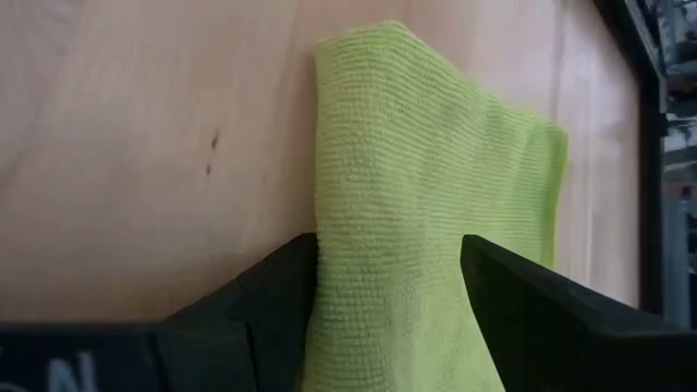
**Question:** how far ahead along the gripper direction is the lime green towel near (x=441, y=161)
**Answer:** approximately 3.2 centimetres

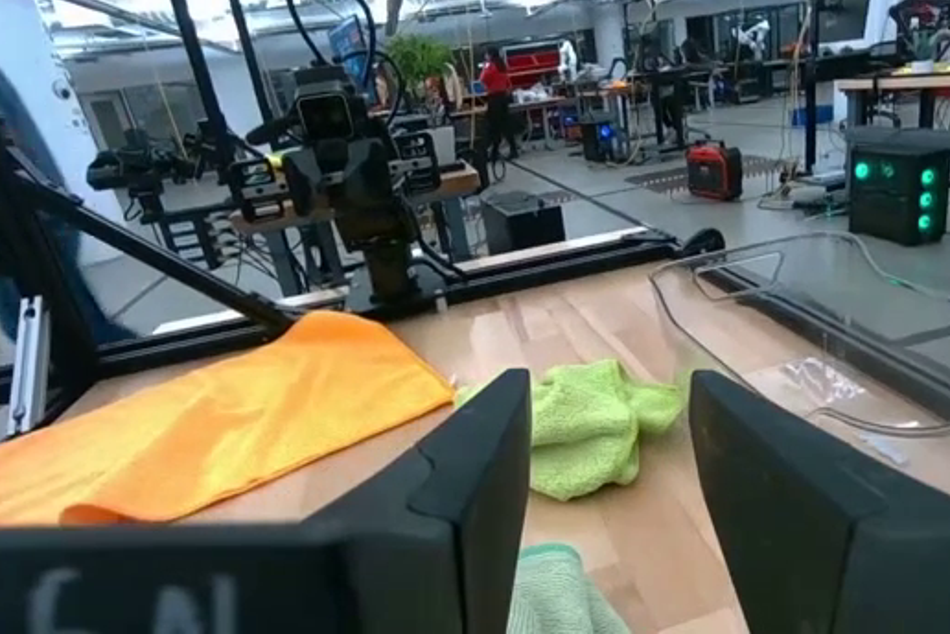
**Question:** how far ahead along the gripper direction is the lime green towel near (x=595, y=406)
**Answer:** approximately 25.9 centimetres

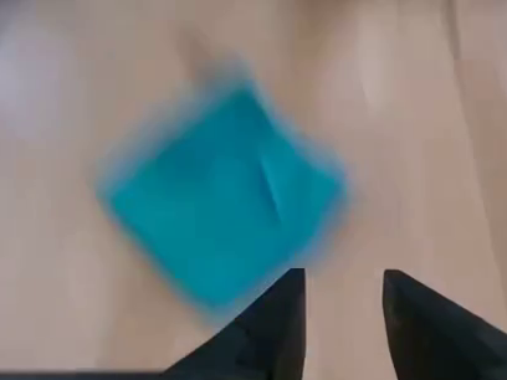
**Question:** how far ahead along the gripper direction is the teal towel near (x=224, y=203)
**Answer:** approximately 18.4 centimetres

